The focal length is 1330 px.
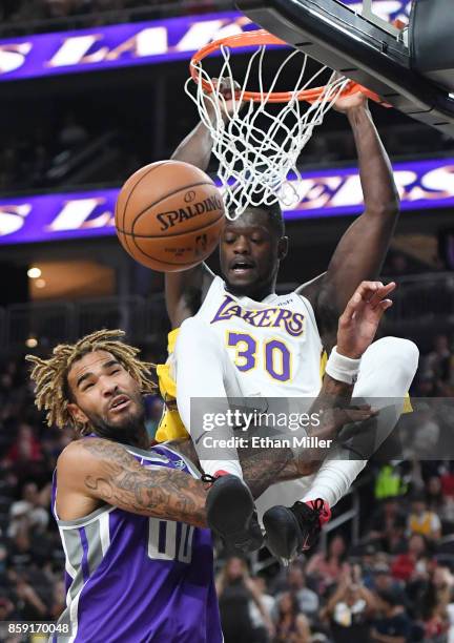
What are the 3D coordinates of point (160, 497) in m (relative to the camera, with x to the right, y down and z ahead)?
(-0.22, 0.58, 4.39)

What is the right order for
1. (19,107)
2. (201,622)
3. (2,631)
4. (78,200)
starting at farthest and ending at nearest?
(19,107) → (78,200) → (2,631) → (201,622)

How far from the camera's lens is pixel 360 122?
527 cm

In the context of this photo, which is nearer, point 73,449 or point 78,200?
point 73,449

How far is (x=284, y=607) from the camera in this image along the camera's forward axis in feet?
32.5

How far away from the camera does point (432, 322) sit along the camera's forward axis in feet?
44.1

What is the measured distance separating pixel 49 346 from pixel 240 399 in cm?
1039

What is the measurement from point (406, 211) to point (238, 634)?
5.88 meters

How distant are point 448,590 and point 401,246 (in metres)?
6.42

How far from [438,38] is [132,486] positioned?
5.93ft

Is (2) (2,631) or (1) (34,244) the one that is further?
(1) (34,244)

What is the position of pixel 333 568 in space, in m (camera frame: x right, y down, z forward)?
(0.84, 1.95, 10.51)

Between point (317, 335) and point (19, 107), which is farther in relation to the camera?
point (19, 107)

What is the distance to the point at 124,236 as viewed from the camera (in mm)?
4863

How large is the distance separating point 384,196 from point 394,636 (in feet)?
16.3

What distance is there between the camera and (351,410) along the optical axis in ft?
16.3

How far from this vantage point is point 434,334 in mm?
13383

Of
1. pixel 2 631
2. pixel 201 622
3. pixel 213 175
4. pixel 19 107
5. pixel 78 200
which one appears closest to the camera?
pixel 201 622

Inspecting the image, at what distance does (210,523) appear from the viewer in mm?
4238

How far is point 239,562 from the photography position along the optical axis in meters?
10.1

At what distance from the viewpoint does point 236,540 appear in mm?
4352

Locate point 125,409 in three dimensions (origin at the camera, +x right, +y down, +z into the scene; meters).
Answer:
(-0.35, 0.31, 4.67)

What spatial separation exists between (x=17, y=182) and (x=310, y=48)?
1206 centimetres
